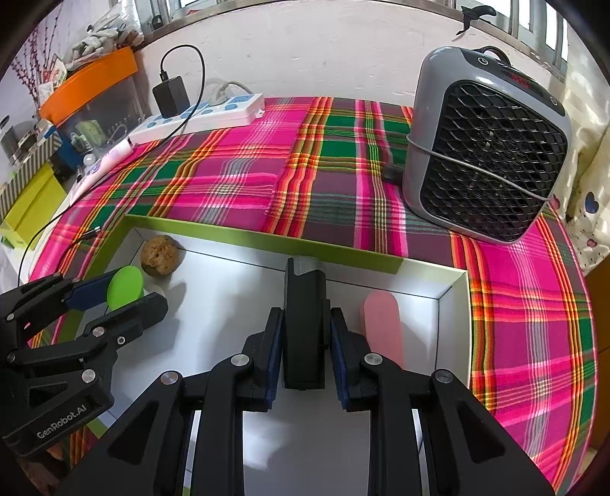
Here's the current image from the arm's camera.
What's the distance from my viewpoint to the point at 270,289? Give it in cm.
Roughly 14.2 cm from the viewpoint.
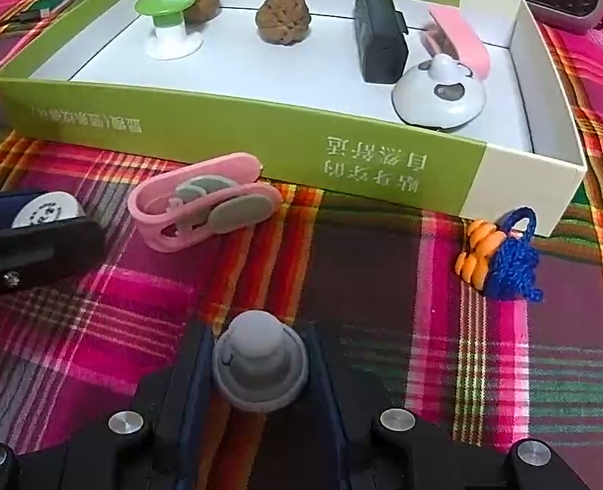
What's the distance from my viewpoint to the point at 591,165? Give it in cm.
Roughly 17.8 cm from the viewpoint.
